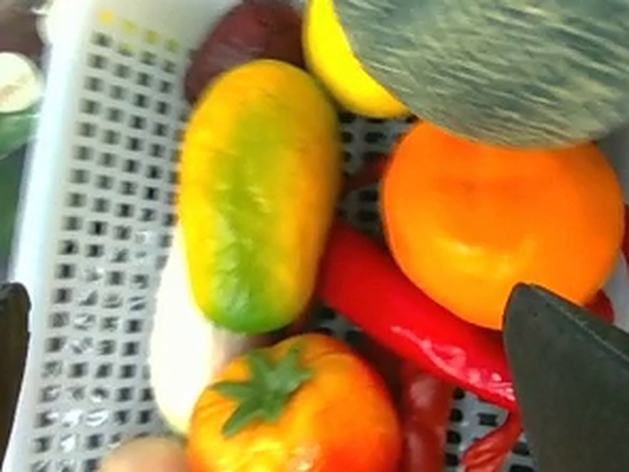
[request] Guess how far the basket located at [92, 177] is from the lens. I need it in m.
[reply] 0.361 m
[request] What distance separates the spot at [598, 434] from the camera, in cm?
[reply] 11.1 cm
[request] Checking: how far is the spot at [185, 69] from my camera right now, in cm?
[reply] 40.1 cm
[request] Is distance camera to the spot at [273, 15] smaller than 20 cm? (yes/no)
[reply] No
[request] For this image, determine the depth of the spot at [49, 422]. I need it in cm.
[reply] 35.1 cm
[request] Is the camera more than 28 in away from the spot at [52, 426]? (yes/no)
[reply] No
